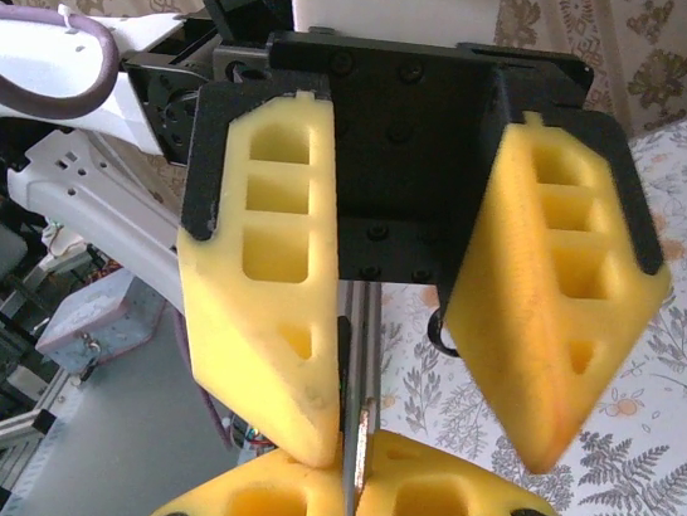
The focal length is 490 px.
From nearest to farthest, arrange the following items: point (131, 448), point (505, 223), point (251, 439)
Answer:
point (505, 223), point (251, 439), point (131, 448)

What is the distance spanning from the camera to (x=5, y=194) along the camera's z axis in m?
0.367

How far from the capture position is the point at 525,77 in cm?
10.9

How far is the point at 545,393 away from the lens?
3.00 inches

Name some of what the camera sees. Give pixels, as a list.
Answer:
- small dark ring [435, 335]

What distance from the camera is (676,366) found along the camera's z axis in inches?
13.74

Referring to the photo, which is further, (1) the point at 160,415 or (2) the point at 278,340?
(1) the point at 160,415

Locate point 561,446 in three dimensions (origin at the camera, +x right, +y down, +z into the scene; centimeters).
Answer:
(3.3, 2.8, 7.3)

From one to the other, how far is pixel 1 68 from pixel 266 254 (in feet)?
0.943

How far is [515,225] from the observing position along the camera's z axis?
9.3cm

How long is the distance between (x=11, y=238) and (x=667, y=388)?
368.8 cm

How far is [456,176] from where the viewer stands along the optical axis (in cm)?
13.1

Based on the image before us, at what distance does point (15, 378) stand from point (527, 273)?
3.310 m

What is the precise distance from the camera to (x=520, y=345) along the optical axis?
87 millimetres

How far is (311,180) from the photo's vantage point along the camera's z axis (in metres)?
0.087

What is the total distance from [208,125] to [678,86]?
69.4cm

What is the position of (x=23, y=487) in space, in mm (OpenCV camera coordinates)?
(-427, 306, 641)

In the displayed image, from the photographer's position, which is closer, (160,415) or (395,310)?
(395,310)
